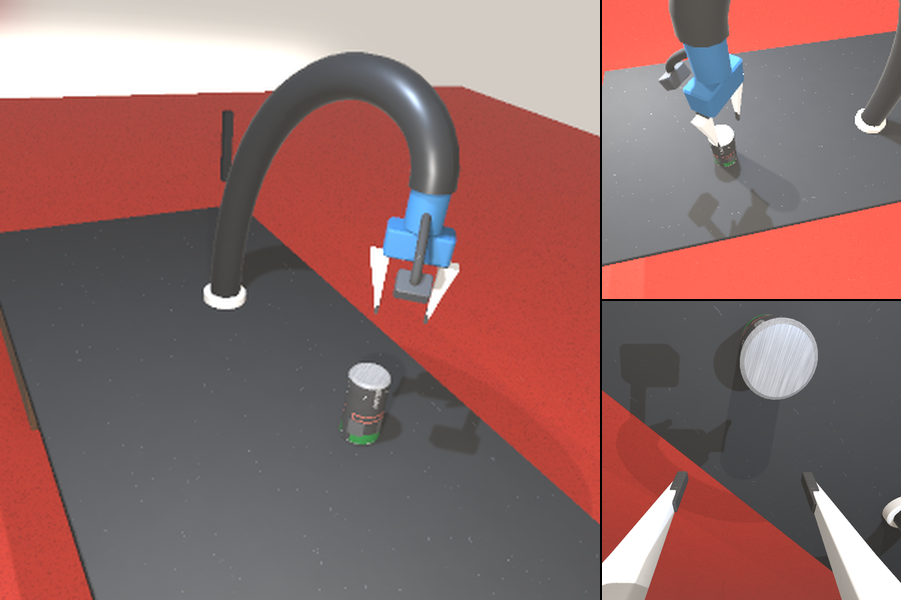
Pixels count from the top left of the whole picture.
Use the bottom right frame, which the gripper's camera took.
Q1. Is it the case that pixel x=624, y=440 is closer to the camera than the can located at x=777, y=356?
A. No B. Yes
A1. A

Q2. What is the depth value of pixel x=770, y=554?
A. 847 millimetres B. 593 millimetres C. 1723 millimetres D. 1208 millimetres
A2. C

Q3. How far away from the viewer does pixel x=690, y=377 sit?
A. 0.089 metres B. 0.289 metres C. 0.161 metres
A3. B

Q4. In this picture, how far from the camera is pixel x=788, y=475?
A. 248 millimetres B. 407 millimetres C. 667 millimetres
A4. B

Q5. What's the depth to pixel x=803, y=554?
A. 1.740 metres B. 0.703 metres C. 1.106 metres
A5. A

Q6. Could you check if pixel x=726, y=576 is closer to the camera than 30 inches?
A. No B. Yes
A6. A

